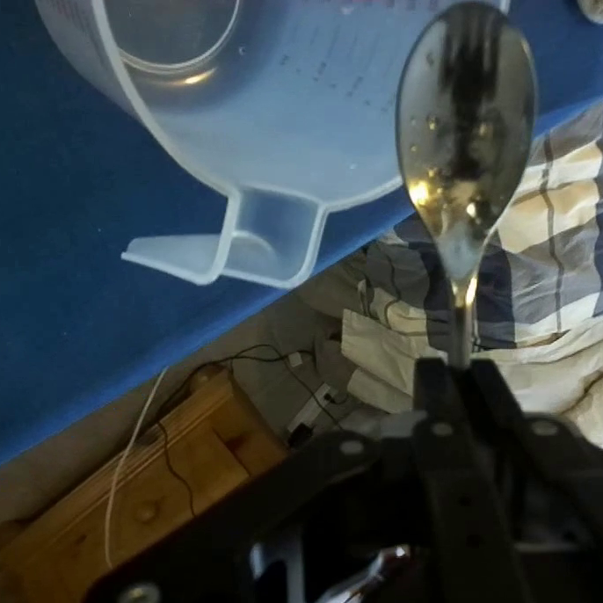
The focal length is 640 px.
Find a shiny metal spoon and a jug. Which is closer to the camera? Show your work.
Shiny metal spoon: pixel (465, 93), depth ≈ 16.3 cm
Jug: pixel (254, 80), depth ≈ 28.0 cm
Comparison: 16.3 < 28.0
Closer: shiny metal spoon
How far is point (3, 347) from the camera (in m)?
0.277
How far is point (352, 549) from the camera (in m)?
0.123
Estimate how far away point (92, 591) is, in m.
0.084
